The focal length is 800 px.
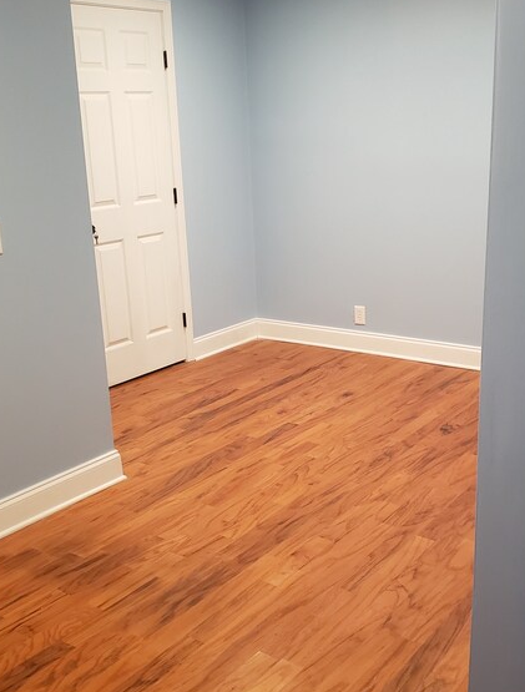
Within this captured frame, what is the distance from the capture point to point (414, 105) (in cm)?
477

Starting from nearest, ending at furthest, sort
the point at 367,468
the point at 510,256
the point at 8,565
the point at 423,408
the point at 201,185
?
the point at 510,256
the point at 8,565
the point at 367,468
the point at 423,408
the point at 201,185

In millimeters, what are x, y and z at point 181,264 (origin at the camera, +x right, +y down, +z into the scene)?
(-517, -516, 5152)

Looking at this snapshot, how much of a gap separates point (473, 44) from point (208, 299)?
225 centimetres

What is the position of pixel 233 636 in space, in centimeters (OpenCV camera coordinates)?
(-9, 89, 243)

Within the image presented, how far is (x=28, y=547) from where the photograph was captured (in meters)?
3.00

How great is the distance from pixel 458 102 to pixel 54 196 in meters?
2.58

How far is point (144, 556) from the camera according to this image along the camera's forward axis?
291cm

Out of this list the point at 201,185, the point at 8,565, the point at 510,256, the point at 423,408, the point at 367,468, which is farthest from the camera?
the point at 201,185

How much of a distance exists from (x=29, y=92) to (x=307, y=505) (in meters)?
1.90

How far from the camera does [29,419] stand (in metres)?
3.13

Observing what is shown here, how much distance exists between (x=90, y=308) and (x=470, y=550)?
1.77 metres

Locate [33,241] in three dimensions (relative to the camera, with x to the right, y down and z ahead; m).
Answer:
(-0.86, -0.39, 3.05)

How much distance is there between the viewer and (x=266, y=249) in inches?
223

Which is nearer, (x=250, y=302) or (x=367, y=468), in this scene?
(x=367, y=468)

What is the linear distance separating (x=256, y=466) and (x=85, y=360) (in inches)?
36.1

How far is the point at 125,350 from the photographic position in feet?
15.9

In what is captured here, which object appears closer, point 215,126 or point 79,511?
point 79,511

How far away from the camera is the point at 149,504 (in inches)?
131

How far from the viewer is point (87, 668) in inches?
91.0

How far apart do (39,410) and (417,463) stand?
1.66 metres

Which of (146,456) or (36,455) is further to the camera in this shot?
(146,456)

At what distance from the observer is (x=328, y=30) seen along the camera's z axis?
4984 mm
